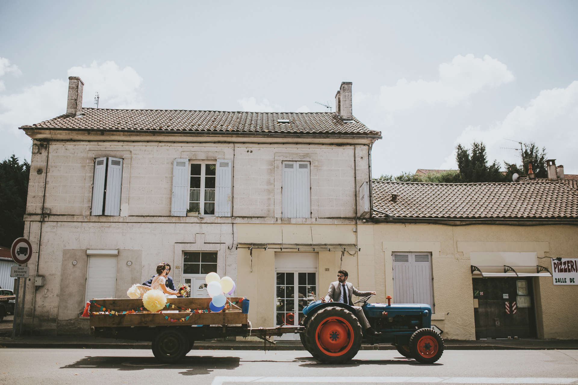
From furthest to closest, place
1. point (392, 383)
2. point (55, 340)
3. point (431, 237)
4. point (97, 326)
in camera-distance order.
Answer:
1. point (431, 237)
2. point (55, 340)
3. point (97, 326)
4. point (392, 383)

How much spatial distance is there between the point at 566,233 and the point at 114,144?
14482 mm

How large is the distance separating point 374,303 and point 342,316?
1.28 metres

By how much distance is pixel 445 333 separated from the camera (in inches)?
501

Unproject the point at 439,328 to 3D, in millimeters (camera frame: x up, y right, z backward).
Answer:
(-4072, 4523, -12766)

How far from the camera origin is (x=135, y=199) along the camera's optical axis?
12.9 meters

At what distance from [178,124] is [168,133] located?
898mm

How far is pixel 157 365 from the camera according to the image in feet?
23.2

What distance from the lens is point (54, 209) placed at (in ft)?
42.0

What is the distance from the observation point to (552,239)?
13445 millimetres

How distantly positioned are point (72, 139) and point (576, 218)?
1587cm

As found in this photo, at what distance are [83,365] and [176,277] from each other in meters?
5.43

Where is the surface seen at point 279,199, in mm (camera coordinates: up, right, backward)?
(-227, -283, -13117)

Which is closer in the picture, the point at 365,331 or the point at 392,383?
the point at 392,383

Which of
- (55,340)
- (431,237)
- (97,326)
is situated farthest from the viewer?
(431,237)

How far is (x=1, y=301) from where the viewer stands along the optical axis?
18.0m

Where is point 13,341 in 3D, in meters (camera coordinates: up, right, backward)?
(-3.75, -6.90, -10.69)

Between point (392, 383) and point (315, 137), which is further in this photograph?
point (315, 137)

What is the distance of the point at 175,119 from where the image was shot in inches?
586

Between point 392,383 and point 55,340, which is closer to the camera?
point 392,383

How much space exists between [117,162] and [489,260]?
1189cm

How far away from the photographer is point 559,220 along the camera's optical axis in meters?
13.4

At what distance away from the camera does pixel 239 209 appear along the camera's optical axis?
1296 centimetres
